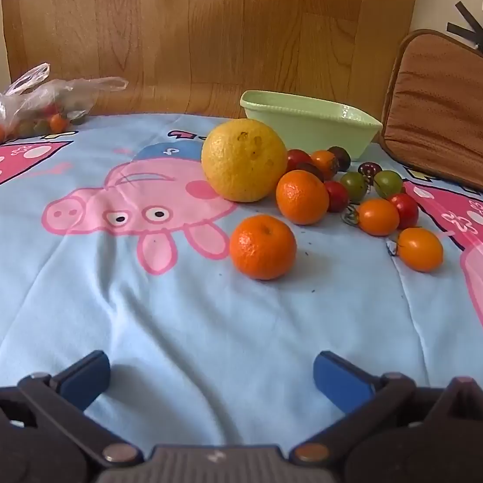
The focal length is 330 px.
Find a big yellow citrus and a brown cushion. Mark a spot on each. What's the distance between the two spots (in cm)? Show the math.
Big yellow citrus: at (243, 160), depth ≈ 21.7 cm
Brown cushion: at (465, 111), depth ≈ 37.3 cm
Gap across the image ≈ 45.3 cm
Depth gap = 37.3 - 21.7 = 15.6 cm
Distance = √(gap across the image² + depth gap²) = √(45.3² + 15.6²) = 47.9 cm
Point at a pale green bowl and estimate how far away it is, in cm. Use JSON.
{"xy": [308, 119], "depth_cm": 30.9}
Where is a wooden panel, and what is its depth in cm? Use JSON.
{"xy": [199, 37], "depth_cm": 41.7}
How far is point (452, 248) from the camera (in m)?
0.220
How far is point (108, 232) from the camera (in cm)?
21.4
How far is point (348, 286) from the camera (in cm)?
18.6
